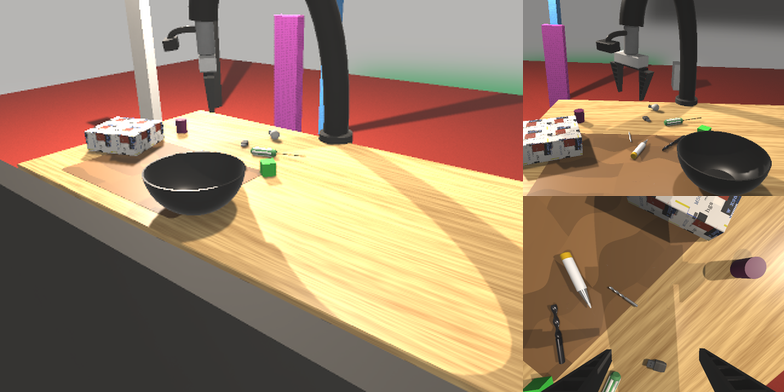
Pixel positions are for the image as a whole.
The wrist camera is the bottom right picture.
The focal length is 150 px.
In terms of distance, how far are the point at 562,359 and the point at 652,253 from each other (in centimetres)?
23.3

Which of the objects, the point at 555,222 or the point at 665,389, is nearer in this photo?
the point at 555,222

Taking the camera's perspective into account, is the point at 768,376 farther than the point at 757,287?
Yes

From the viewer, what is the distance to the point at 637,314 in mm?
250

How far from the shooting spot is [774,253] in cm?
24.3

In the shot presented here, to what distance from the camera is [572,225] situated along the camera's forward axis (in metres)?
0.23

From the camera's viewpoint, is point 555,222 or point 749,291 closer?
point 555,222

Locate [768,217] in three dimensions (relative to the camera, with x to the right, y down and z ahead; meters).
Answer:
(0.184, -0.122, 0.235)

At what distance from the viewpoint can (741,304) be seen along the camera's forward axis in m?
0.25

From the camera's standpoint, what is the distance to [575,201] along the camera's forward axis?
222 millimetres

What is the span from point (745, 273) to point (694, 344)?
0.14m

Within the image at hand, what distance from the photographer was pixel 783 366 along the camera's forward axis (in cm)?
27.1

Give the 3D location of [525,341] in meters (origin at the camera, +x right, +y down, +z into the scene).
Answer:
(-0.219, 0.082, 0.249)

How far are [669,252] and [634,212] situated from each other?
0.08 metres

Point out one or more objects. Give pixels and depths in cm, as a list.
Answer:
- cylinder (748, 268): 20.7 cm
- marker (575, 276): 22.2 cm
- block (538, 384): 24.0 cm
- plug (657, 365): 25.4 cm

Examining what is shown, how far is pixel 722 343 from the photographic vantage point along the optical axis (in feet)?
0.86

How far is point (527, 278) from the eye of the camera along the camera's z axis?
235 millimetres

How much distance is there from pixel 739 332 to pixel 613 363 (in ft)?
0.75
